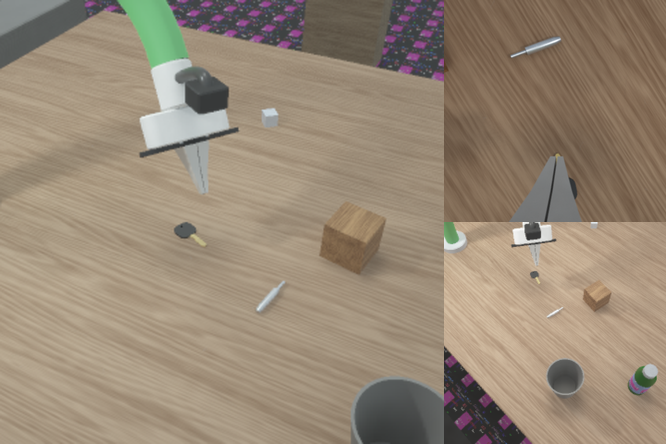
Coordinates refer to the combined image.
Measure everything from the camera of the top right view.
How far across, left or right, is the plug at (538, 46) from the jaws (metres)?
Left: 0.028 metres

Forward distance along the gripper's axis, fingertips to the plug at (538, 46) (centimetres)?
13.2 centimetres

